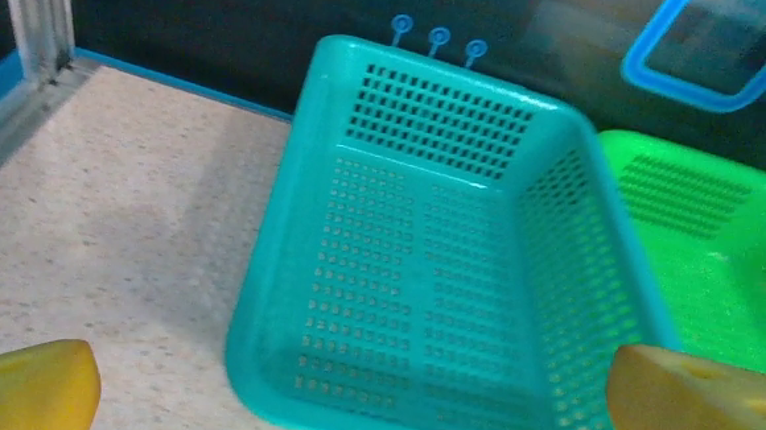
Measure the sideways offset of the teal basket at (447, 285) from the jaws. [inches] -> right 3.1
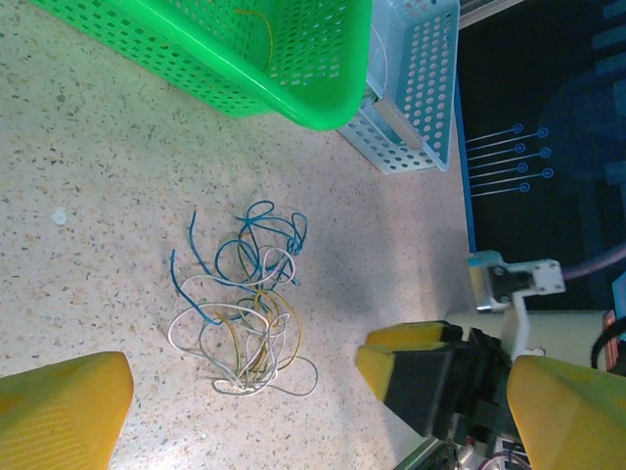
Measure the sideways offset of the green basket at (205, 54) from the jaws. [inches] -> left 2.3
